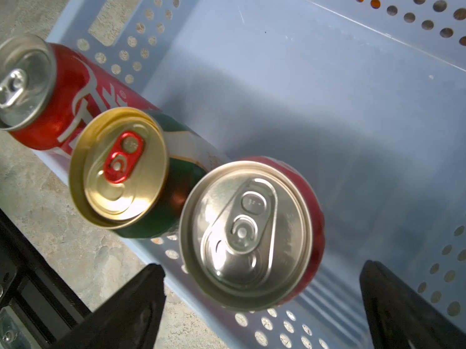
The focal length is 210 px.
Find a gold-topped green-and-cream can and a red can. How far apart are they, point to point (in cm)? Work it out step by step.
Gold-topped green-and-cream can: at (141, 159), depth ≈ 10.5 cm
Red can: at (45, 91), depth ≈ 11.7 cm
Gap across the image ≈ 7.0 cm
Depth gap = 11.7 - 10.5 = 1.2 cm
Straight-line distance = √(gap across the image² + depth gap²) = √(7.0² + 1.2²) = 7.1 cm
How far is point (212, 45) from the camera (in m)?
0.235
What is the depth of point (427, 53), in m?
0.182
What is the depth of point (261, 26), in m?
0.222
